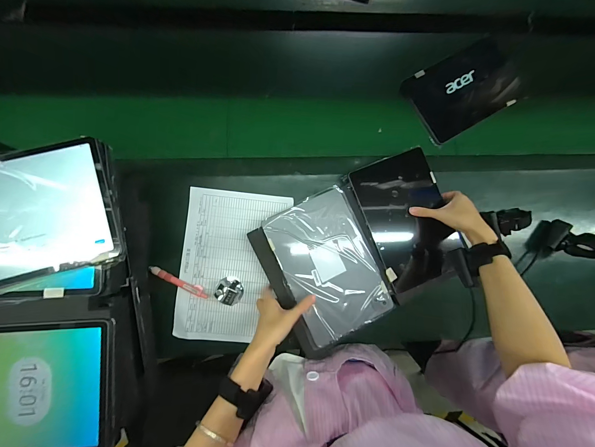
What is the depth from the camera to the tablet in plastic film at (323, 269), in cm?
51.3
